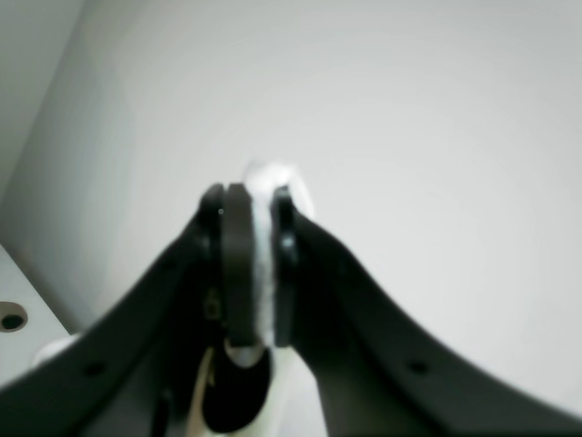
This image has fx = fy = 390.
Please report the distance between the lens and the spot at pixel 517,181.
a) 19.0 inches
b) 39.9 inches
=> a) 19.0 inches
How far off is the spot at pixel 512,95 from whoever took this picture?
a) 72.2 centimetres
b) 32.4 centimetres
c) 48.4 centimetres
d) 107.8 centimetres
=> c) 48.4 centimetres
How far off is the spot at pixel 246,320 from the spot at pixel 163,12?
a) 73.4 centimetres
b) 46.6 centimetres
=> a) 73.4 centimetres
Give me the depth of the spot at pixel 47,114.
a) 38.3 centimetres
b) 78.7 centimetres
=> b) 78.7 centimetres
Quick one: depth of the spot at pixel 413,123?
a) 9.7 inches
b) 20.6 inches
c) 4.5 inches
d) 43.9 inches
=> b) 20.6 inches
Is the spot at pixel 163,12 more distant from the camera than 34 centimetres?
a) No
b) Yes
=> b) Yes
